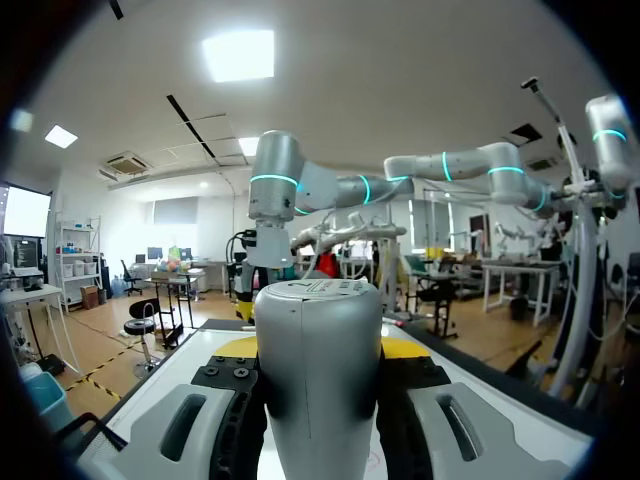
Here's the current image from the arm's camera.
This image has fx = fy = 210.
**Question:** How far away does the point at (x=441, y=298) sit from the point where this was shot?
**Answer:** ~6.9 feet

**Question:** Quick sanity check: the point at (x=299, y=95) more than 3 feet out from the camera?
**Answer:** yes

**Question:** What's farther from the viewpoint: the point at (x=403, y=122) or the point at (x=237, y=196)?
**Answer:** the point at (x=237, y=196)

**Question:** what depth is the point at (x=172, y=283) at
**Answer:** ~5.2 feet

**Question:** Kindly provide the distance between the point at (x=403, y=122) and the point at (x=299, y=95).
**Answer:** ~4.6 feet

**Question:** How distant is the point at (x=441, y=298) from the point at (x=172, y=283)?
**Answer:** ~9.2 feet

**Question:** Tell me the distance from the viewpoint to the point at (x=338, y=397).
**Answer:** ~0.2 feet

